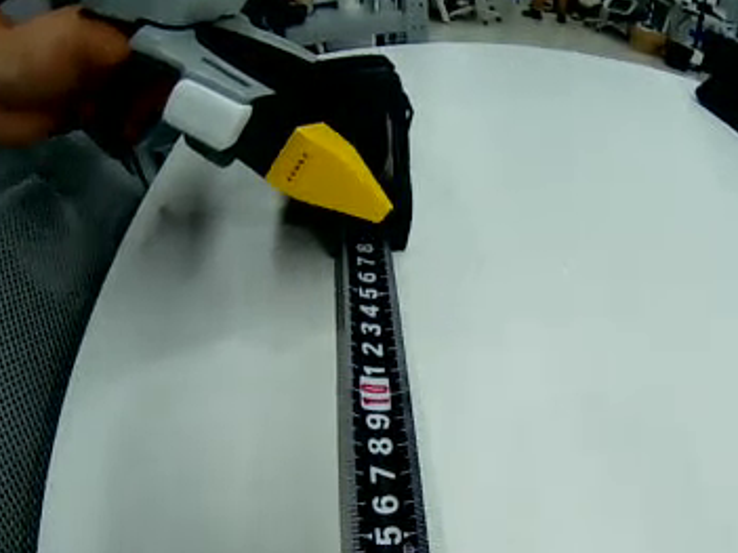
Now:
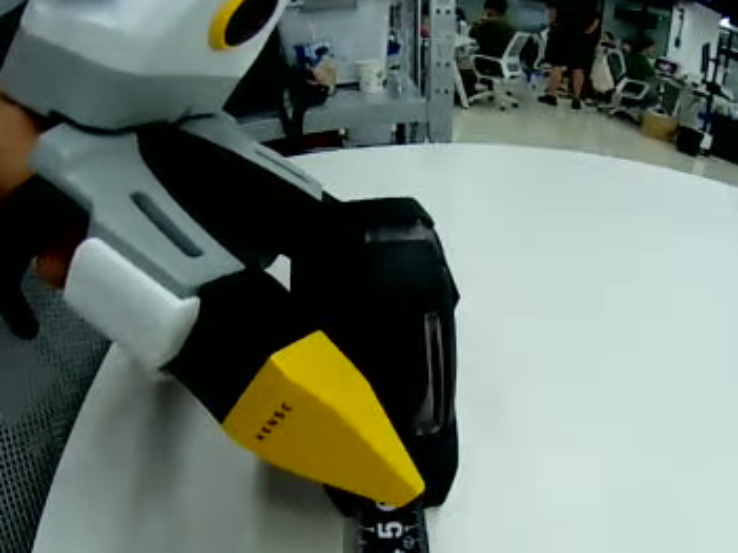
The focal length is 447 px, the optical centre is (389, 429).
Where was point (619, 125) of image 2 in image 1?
[606, 39]
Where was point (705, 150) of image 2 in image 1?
[696, 66]
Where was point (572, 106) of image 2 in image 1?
[558, 20]
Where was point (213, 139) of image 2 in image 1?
[237, 30]
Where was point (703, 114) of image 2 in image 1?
[694, 32]
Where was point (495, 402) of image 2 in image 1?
[452, 196]
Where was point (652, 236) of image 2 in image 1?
[597, 106]
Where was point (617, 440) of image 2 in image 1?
[548, 219]
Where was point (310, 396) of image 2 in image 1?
[319, 147]
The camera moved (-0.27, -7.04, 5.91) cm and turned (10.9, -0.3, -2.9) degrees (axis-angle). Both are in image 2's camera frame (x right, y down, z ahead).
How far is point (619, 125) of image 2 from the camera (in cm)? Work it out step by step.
Same point in image 1: (606, 39)
Lens distortion: too large to triangulate
Estimated depth ≈ 326.2 cm
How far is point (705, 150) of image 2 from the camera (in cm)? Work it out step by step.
Same point in image 1: (696, 66)
Lens distortion: too large to triangulate
Estimated depth ≈ 290.7 cm
